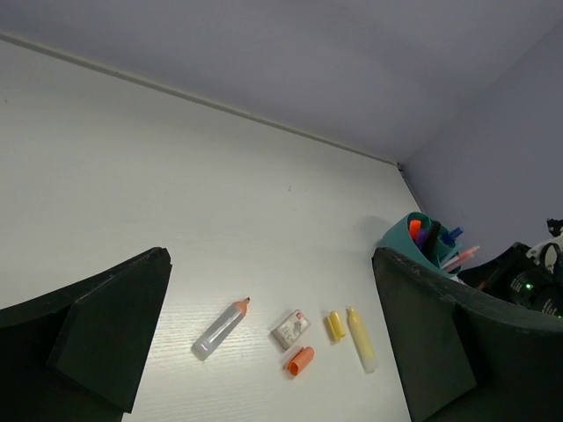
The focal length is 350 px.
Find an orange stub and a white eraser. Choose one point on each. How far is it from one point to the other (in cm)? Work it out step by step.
Orange stub: at (300, 360), depth ≈ 45.6 cm
White eraser: at (290, 330), depth ≈ 47.9 cm
Difference in the image plane ≈ 3.6 cm
Depth difference = 47.9 − 45.6 = 2.3 cm
Distance = √(difference in the image plane² + depth difference²) = √(3.6² + 2.3²) = 4.3 cm
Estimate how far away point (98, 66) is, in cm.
60.2
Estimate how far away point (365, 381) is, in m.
0.51
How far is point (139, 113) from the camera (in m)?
0.59
